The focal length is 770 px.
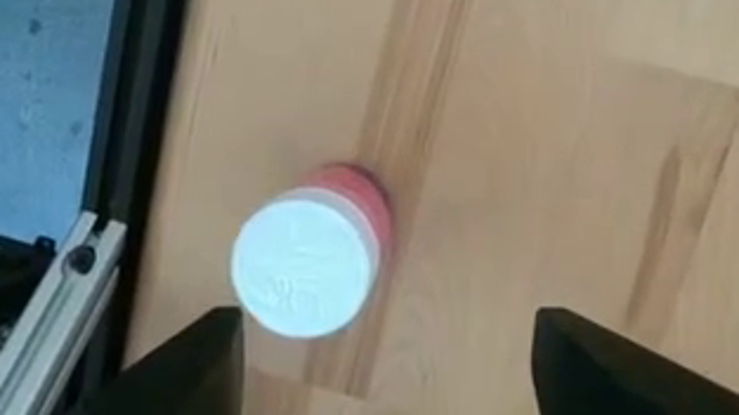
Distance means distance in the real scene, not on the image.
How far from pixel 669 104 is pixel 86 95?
1.028 m

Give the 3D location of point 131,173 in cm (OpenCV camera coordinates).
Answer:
(-9.1, -1.3, 28.7)

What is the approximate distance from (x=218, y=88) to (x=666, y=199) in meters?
0.164

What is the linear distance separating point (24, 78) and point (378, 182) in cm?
103.2

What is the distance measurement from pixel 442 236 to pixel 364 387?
68 millimetres

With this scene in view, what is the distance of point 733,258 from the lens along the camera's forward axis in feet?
0.875

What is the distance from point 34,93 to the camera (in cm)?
114.4

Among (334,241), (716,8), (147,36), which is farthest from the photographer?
(147,36)

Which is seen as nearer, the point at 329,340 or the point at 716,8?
the point at 716,8

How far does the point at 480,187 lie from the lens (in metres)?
0.275

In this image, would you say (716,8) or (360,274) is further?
(716,8)

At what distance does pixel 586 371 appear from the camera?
95 mm

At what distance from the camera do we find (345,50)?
0.273 metres

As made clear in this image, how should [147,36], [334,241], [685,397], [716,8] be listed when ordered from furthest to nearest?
1. [147,36]
2. [716,8]
3. [334,241]
4. [685,397]

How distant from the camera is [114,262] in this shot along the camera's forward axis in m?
0.291

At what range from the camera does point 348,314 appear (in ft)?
0.679

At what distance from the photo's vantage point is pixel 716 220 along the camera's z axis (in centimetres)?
26.5

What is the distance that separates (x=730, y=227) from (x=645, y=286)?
0.112ft

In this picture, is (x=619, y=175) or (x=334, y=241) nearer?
(x=334, y=241)

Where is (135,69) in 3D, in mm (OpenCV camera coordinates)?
(-87, -51, 279)

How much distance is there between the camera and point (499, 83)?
26.7cm

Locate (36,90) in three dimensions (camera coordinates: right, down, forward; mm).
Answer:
(-511, -180, 1143)
